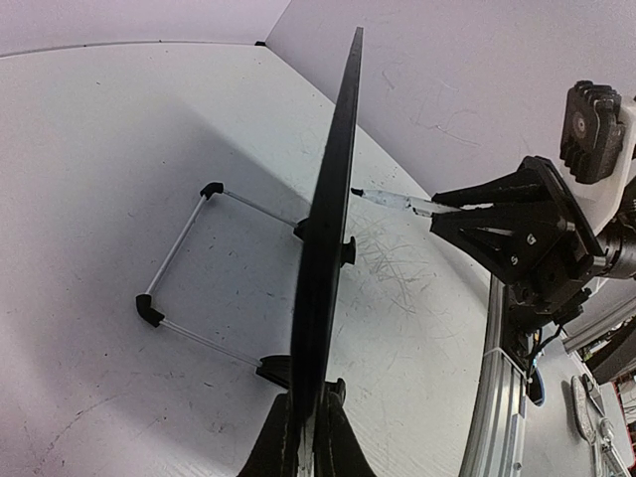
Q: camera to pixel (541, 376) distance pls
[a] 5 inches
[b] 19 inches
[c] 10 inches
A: b
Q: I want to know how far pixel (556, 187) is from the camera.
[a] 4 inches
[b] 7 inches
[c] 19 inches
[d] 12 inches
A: b
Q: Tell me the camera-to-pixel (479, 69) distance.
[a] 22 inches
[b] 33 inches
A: a
